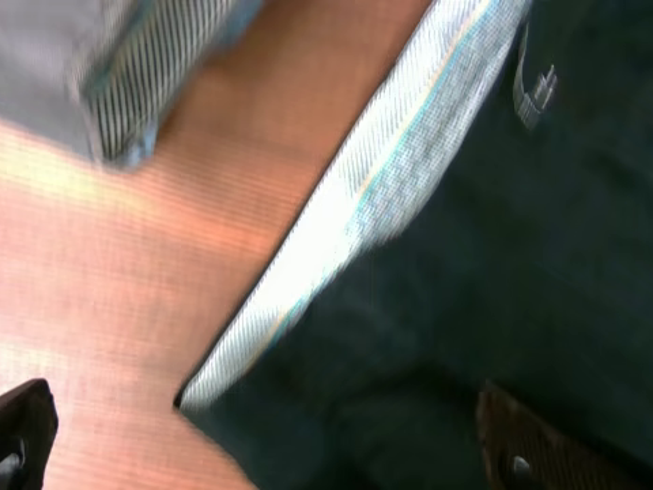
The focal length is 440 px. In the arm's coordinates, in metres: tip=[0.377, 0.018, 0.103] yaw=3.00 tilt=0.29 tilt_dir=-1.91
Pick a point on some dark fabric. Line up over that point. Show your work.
Dark fabric: pixel (532, 291)
Going straight down, the gripper lands at: (252, 277)
Offset right in the image ~ 0.140 m
Offset up in the image ~ -0.008 m
Image right, in the arm's axes = (cos(yaw), sin(yaw)) = (cos(3.00), sin(3.00)) = (-0.990, 0.141)
Image up, in the arm's axes = (-sin(yaw), cos(yaw)) = (-0.141, -0.990)
Move = offset right * image right + offset up * image up = 0.140 * (-0.990, 0.141) + (-0.008) * (-0.141, -0.990) = (-0.137, 0.028) m
New position = tip + move = (0.377, 0.018) + (-0.137, 0.028) = (0.240, 0.046) m
Length of the move = sqrt((-0.137)**2 + 0.028**2) = 0.140 m
Lined up before the move (within 0.02 m)? 0.140 >= 0.02, so no
